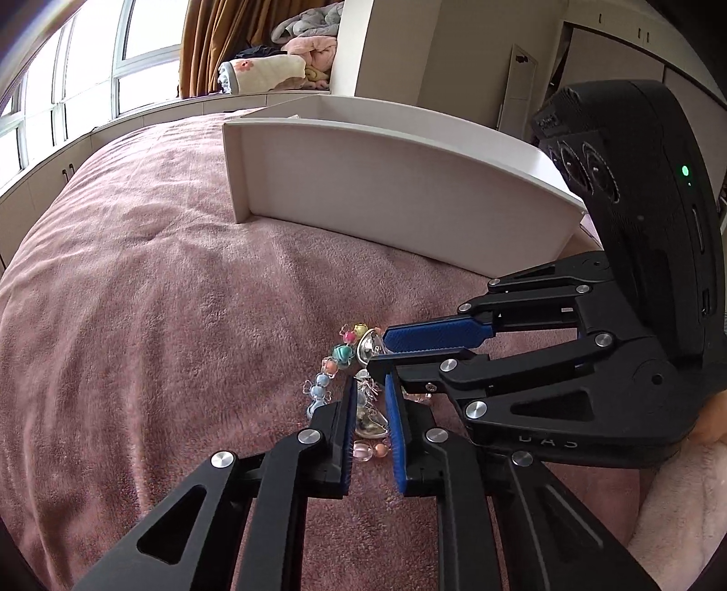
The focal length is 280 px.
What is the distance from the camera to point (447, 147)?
148 mm

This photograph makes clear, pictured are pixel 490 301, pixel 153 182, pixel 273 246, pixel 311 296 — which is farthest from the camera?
pixel 153 182

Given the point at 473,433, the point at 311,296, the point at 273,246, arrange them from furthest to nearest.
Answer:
1. the point at 273,246
2. the point at 311,296
3. the point at 473,433

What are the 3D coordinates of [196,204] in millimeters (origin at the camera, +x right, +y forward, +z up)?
(-169, 227, 109)

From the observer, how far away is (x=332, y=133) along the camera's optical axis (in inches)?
6.33

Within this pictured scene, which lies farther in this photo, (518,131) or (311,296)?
(518,131)

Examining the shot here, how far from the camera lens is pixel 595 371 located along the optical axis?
68mm

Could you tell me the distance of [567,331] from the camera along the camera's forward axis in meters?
0.192

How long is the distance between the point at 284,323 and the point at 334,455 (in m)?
0.101

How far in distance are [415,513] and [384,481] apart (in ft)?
0.071

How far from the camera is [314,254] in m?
0.207

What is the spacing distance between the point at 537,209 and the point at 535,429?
0.159m

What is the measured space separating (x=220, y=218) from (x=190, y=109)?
4.808 ft

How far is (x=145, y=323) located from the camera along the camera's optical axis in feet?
0.436

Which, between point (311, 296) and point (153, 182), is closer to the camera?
point (311, 296)

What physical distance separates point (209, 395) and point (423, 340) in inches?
4.52

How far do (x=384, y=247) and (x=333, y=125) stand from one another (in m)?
0.110

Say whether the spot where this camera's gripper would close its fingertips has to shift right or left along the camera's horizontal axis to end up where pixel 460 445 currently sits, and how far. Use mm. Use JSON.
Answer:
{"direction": "right", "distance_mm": 28}

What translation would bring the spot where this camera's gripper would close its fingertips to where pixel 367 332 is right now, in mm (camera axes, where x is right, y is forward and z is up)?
(1, 34, 24)

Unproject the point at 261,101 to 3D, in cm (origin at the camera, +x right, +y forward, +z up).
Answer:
(-56.9, 112.0, 116.1)

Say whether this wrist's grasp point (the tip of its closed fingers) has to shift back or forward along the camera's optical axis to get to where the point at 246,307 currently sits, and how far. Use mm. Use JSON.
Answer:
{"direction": "forward", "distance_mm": 30}

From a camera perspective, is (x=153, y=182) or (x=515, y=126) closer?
(x=153, y=182)

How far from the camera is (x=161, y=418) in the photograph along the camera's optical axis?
0.342 feet

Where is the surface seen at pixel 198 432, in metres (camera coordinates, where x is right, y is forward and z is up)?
(-0.080, 0.107, -0.056)

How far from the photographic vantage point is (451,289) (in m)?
0.214

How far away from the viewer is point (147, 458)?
0.089 meters

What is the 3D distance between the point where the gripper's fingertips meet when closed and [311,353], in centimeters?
3.9
